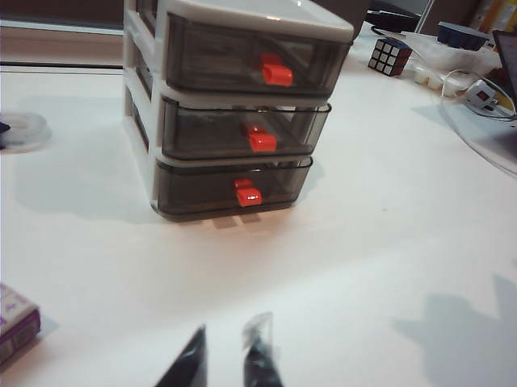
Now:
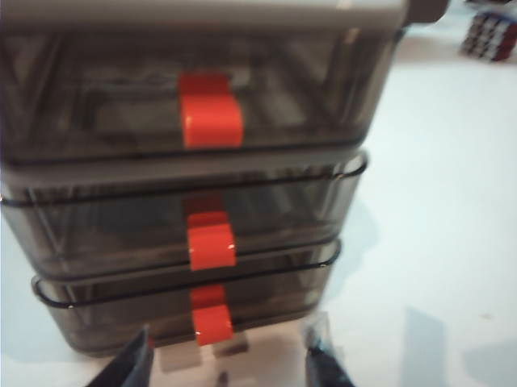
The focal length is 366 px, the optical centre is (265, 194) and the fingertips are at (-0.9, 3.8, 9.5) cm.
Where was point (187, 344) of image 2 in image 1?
[226, 217]
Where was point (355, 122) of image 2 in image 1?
[326, 86]
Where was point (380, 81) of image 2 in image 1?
[339, 67]
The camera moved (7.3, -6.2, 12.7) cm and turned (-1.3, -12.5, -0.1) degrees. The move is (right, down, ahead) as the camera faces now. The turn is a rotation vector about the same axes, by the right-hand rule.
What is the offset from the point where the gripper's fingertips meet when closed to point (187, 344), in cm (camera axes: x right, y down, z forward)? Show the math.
Match in image 1: (226, 217)
Lens distortion: small
Corrected for the turn = (226, 217) rotated by (1.3, 12.5, 0.1) degrees = (306, 209)
Shift in y = 209 - 344 = -135 px
Pixels from centre = 209 - 194 = 15 px
Depth = (focal length * move down - pixels from centre * move ahead) / shift = (366 * (-6.2) - 15 * 12.7) / (-135) = (-2269.2 - 190.5) / (-135) = -2459.7 / (-135) = 18.2 cm
Right of the camera = (x - centre x) * depth / focal length = (187 - 265) * 18.2 / 366 = -3.9 cm
Down from the camera = (y - centre y) * depth / focal length = (344 - 194) * 18.2 / 366 = 7.5 cm
Offset = (right, down, depth) - fingertips = (-3.9, 7.5, 18.2) - (-0.9, 3.8, 9.5) = (-3.0, 3.7, 8.7) cm
Between the fingers? no
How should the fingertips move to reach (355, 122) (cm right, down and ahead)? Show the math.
Match in image 1: (326, 86)
Lens distortion: small
Corrected for the turn = (326, 86) rotated by (1.3, 12.5, 0.1) degrees = (414, 70)
Shift in x = 414 - 355 = 59 px
Pixels from centre = 414 - 265 = 149 px
Depth = (focal length * move right - pixels from centre * move ahead) / shift = (366 * 7.3 - 149 * 12.7) / 59 = (2671.8 - 1892.3) / 59 = 779.5 / 59 = 13.2 cm
Right of the camera = (x - centre x) * depth / focal length = (355 - 265) * 13.2 / 366 = 3.2 cm
Down from the camera = (y - centre y) * depth / focal length = (122 - 194) * 13.2 / 366 = -2.6 cm
Offset = (right, down, depth) - fingertips = (3.2, -2.6, 13.2) - (-0.9, 3.8, 9.5) = (4.1, -6.4, 3.7) cm
Between the fingers? no
